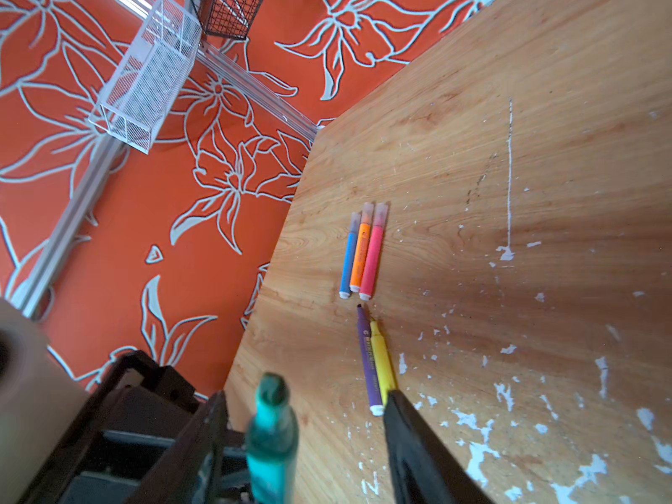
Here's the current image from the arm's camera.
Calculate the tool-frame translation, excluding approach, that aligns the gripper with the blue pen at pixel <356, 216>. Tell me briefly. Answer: It's 8.7 centimeters to the right and 8.3 centimeters down.
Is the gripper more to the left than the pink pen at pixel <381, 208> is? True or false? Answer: true
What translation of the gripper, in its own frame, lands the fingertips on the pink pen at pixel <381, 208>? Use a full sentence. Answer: You'd move 11.4 centimeters to the right, 5.5 centimeters down and 32.7 centimeters forward.
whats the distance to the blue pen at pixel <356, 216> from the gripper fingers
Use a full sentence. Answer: The fingertips are 38.9 centimeters from the blue pen at pixel <356, 216>.
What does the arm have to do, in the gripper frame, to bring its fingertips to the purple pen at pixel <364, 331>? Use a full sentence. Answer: Shift 7.3 centimeters to the right, 15.4 centimeters down and 19.8 centimeters forward.
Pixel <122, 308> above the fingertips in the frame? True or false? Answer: True.
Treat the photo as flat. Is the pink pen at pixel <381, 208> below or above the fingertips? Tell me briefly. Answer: The pink pen at pixel <381, 208> appears above the fingertips in the photo.
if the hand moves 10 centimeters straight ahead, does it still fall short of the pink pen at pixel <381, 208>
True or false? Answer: true
